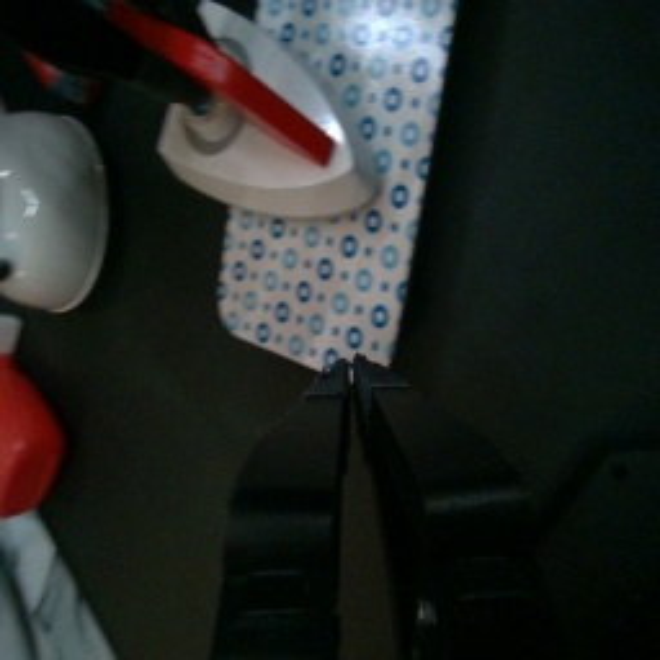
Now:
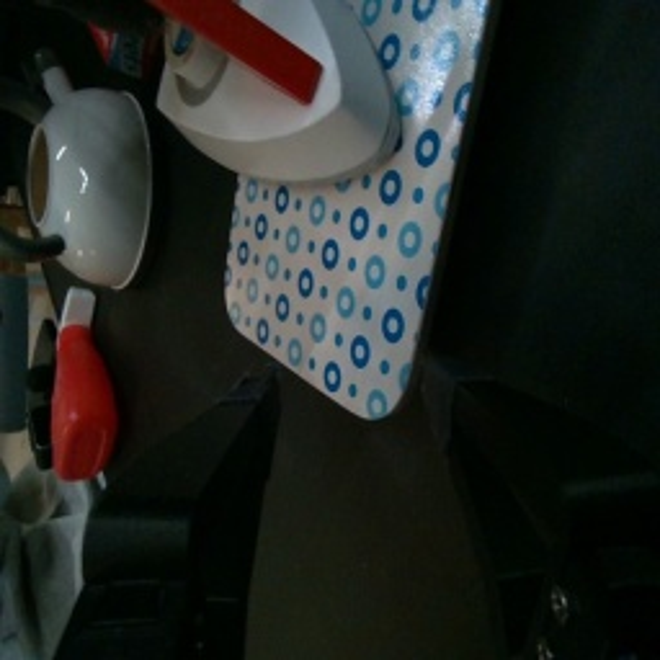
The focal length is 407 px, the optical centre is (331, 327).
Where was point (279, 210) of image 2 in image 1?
[275, 236]
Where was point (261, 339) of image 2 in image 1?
[262, 338]
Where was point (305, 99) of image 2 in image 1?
[322, 162]
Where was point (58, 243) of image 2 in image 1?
[2, 267]
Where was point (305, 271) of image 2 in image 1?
[303, 283]
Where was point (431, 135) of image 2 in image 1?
[402, 187]
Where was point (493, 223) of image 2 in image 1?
[434, 244]
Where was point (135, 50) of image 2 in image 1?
[81, 79]
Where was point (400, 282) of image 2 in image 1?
[384, 286]
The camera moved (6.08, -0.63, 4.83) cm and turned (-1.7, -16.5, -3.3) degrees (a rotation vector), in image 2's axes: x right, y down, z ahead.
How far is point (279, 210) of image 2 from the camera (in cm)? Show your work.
Same point in image 1: (275, 236)
Lens distortion: small, but non-square pixels can throw off triangulation
Depth: about 18.2 cm
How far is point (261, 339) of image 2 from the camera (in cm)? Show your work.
Same point in image 1: (262, 338)
Lens distortion: small
With the camera's turn undone = (262, 338) rotated by (1.7, 16.5, 3.3) degrees = (380, 325)
Disparity in x = 380 - 261 = 119 px
Pixels from centre = 380 - 331 = 49 px
Depth = (focal length * move right - pixels from centre * move ahead) / disparity = (407 * 6.08 - 49 * 4.83) / 119 = (2474.56 - 236.67) / 119 = 2237.89 / 119 = 18.8 cm
